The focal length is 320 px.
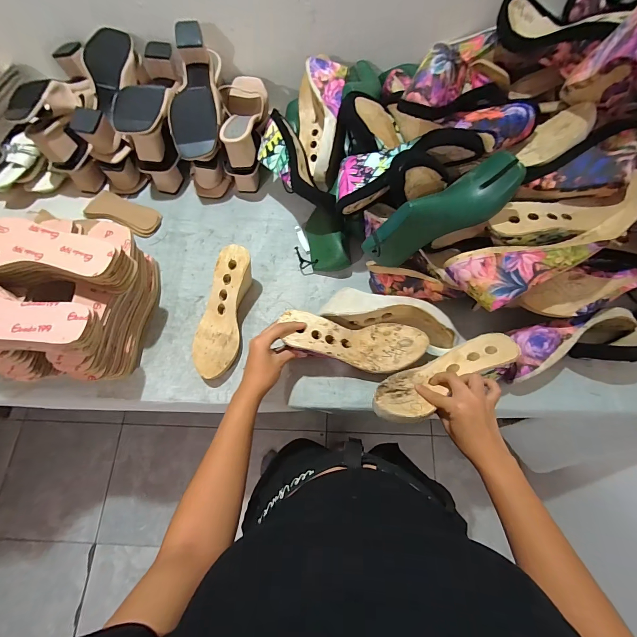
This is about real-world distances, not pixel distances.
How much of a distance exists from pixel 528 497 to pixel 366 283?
408 millimetres

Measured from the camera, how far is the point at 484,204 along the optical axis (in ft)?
1.467

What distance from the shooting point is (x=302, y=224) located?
0.673m

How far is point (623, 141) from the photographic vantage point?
0.446m

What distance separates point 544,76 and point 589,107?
12.2cm

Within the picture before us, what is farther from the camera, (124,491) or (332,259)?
(124,491)

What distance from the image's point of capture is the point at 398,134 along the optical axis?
1.832ft

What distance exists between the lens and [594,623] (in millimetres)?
295

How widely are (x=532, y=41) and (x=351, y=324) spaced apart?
21.39 inches

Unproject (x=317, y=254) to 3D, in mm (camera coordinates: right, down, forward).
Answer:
(-3, -124, 623)

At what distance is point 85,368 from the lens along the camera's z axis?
1.552 ft

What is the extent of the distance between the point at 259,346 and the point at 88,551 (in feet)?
4.162

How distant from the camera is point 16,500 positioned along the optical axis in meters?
1.233

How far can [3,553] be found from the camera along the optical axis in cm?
118.0

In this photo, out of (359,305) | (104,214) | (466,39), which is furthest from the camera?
(104,214)

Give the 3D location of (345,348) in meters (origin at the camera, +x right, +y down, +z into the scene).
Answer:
(0.044, 0.049, 0.529)

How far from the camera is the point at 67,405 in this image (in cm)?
60.3

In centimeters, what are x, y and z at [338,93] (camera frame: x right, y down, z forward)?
(3.6, -40.9, 58.4)

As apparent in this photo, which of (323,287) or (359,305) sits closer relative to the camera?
(359,305)

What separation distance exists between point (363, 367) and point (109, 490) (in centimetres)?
124.2

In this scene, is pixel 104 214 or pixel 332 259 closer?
pixel 332 259

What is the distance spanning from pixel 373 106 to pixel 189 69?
384mm

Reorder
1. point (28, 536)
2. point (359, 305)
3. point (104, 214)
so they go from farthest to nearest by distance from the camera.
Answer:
point (28, 536) → point (104, 214) → point (359, 305)
